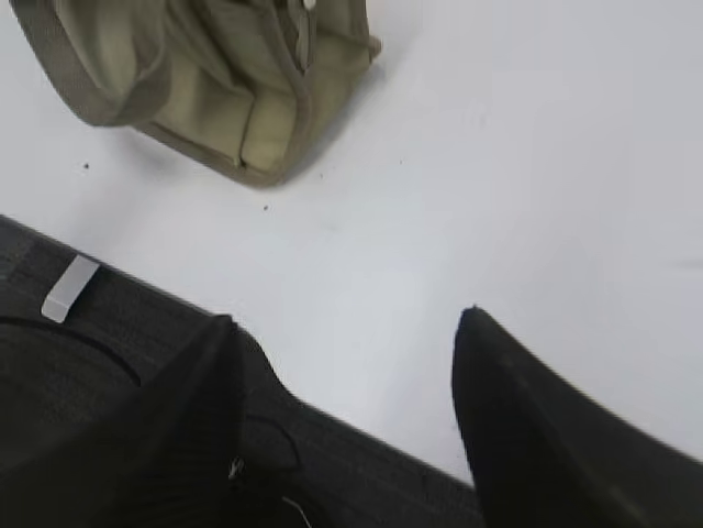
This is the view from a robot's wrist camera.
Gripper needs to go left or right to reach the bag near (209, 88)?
left
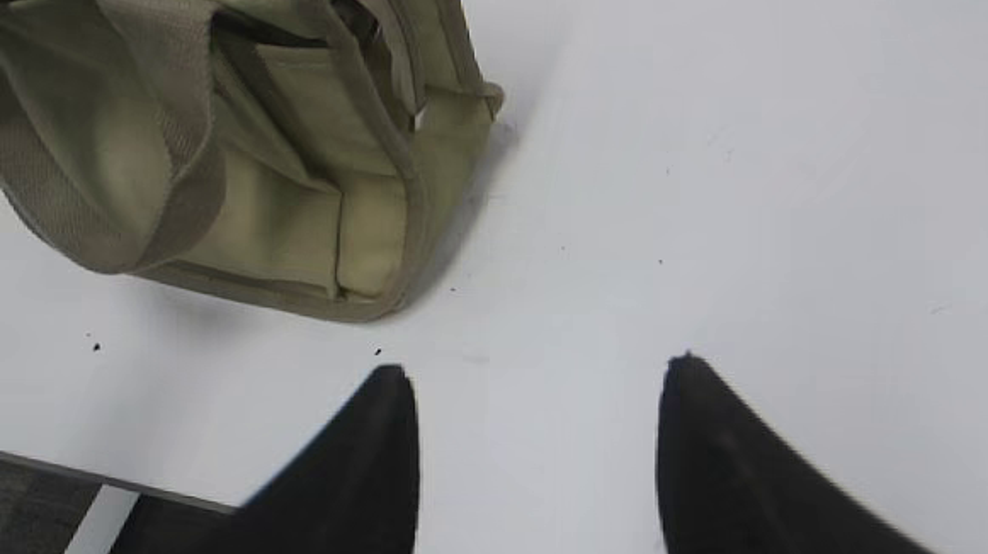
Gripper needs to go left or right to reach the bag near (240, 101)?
left
